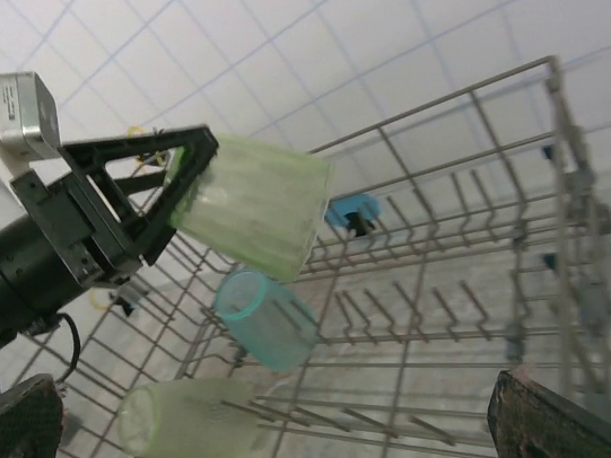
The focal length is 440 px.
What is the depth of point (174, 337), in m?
0.737
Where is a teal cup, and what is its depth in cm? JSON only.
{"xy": [267, 320], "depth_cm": 40.4}
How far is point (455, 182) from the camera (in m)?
0.519
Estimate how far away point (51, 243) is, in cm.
21.2
